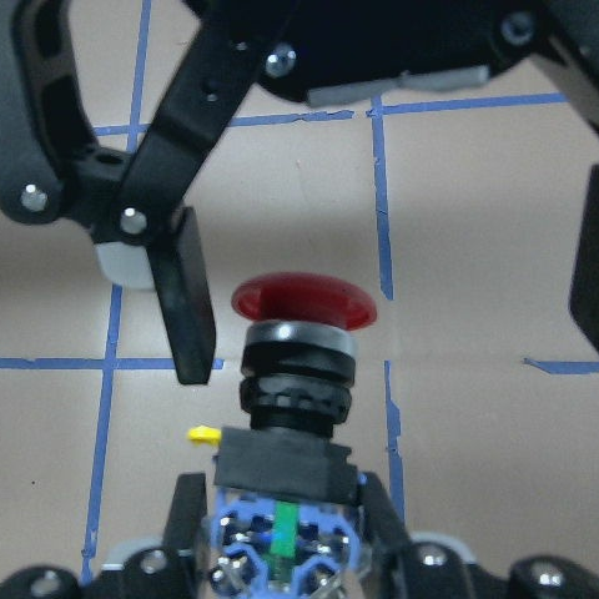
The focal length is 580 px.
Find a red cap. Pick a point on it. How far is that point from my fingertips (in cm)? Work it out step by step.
Where the fingertips would meet: at (276, 508), depth: about 16.0 cm
Red cap: at (276, 296), depth: about 14.2 cm
Ahead = object depth - fingertip depth = 14.2 - 16.0 = -1.8 cm
Right of the fingertips: about -0.1 cm
Down from the fingertips: about -5.8 cm
Straight-line distance = sqrt(ahead^2 + right^2 + down^2) = sqrt((-1.8)^2 + (-0.1)^2 + (-5.8)^2) = 6.1 cm
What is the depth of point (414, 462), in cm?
44.1
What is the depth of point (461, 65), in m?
0.102
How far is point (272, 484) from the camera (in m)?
0.128
